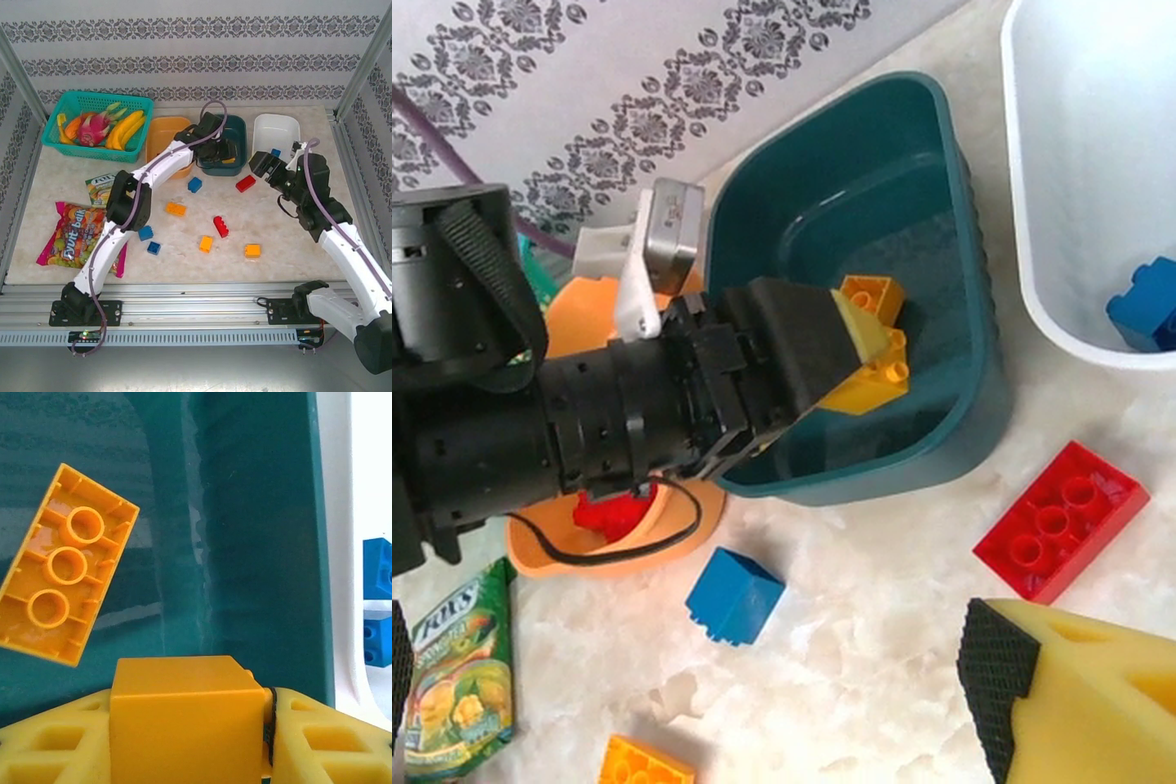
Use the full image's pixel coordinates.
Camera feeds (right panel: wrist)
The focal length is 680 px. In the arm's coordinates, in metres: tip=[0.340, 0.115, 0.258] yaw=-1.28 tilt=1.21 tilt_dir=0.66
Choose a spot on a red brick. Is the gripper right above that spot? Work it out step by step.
Red brick: pixel (1063, 517)
Going straight down, the gripper lands at: (1160, 762)
Offset right in the picture: about 0.001 m
Offset up in the picture: about 0.086 m
Picture right, in the arm's axes = (cos(yaw), sin(yaw)) = (cos(-1.28), sin(-1.28)) = (0.287, -0.958)
Picture up, in the arm's axes = (-sin(yaw), cos(yaw)) = (0.958, 0.287)
Move = offset right * picture right + offset up * picture up = 0.001 * (0.287, -0.958) + 0.086 * (0.958, 0.287) = (0.083, 0.024) m
Target = tip + move = (0.340, 0.115) + (0.083, 0.024) = (0.423, 0.139) m
Length of the move = sqrt(0.083^2 + 0.024^2) = 0.086 m
Lined up (within 0.02 m)? 0.086 >= 0.02, so no
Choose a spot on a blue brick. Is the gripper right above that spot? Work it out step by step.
Blue brick: pixel (734, 595)
Going straight down, the gripper lands at: (1160, 762)
Offset right in the picture: about -0.165 m
Offset up in the picture: about 0.088 m
Picture right, in the arm's axes = (cos(yaw), sin(yaw)) = (cos(-1.28), sin(-1.28)) = (0.287, -0.958)
Picture up, in the arm's axes = (-sin(yaw), cos(yaw)) = (0.958, 0.287)
Move = offset right * picture right + offset up * picture up = -0.165 * (0.287, -0.958) + 0.088 * (0.958, 0.287) = (0.037, 0.183) m
Target = tip + move = (0.340, 0.115) + (0.037, 0.183) = (0.377, 0.298) m
Length of the move = sqrt(0.037^2 + 0.183^2) = 0.187 m
Lined up (within 0.02 m)? 0.187 >= 0.02, so no
